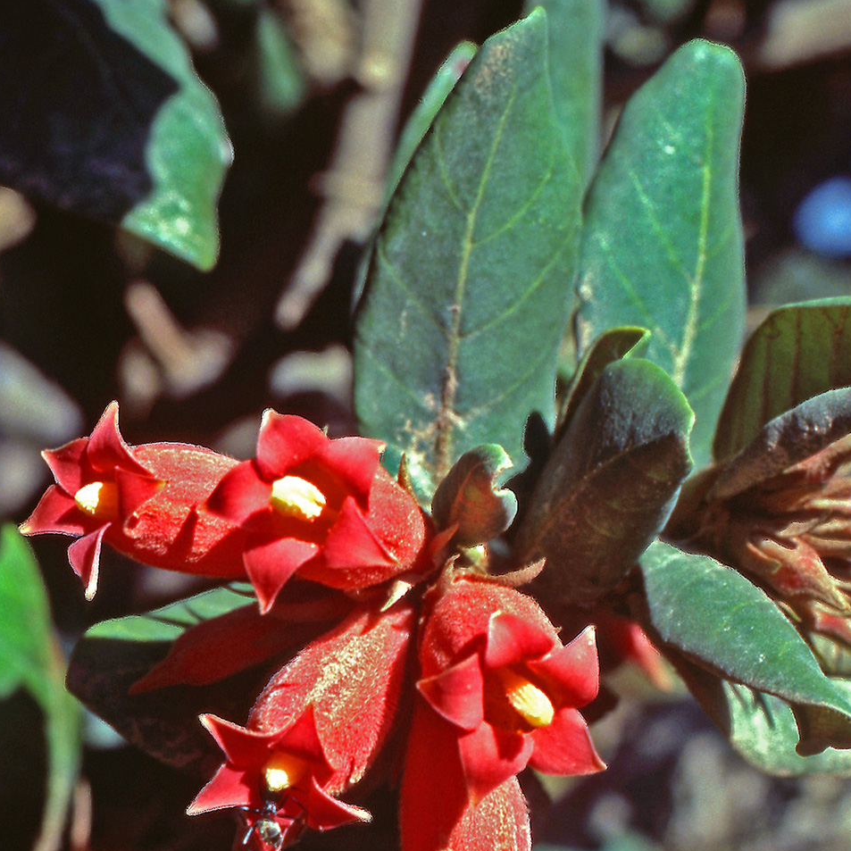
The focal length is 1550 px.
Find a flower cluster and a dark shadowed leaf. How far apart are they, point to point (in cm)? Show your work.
Flower cluster: at (351, 666), depth ≈ 14.8 cm
Dark shadowed leaf: at (471, 268), depth ≈ 16.1 cm
Gap in the image plane ≈ 4.1 cm
Depth gap = 16.1 − 14.8 = 1.3 cm
Distance = √(gap in the image plane² + depth gap²) = √(4.1² + 1.3²) = 4.3 cm
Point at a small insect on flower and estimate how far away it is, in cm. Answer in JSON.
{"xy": [271, 830], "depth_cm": 14.6}
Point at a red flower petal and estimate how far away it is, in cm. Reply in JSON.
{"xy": [571, 671], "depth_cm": 13.9}
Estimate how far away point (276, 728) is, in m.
0.14
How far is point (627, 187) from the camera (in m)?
0.18
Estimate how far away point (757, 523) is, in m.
0.16
